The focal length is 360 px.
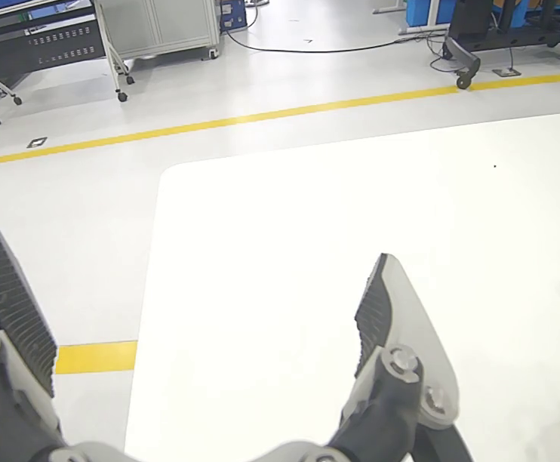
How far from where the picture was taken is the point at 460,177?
0.467 metres

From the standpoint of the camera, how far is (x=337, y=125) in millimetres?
2109

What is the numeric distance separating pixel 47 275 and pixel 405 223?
1438 millimetres

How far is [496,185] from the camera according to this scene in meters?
0.455

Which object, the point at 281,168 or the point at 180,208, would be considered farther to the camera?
the point at 281,168

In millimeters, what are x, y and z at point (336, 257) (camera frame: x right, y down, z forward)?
(55, 26, 381)

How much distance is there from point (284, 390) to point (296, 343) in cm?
4.2

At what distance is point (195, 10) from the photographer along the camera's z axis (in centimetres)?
289.6

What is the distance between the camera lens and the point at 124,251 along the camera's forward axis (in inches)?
55.93

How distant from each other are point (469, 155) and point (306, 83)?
223.1cm

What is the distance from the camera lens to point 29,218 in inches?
63.42

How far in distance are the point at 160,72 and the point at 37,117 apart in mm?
1082

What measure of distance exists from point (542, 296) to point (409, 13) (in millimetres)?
3523

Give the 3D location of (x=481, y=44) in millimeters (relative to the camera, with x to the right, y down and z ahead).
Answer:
(1195, -1113, 2375)

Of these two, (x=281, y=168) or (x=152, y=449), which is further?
(x=281, y=168)

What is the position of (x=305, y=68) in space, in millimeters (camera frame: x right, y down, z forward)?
(181, -1191, 2744)

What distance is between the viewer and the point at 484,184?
18.02 inches

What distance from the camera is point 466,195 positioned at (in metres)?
0.444

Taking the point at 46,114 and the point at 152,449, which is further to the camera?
the point at 46,114

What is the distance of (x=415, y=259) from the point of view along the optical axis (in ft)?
1.243

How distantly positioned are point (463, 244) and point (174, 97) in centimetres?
255.8

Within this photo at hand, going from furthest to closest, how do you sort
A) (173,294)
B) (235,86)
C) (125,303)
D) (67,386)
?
1. (235,86)
2. (125,303)
3. (67,386)
4. (173,294)

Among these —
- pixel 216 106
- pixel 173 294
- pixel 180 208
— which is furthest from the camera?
pixel 216 106
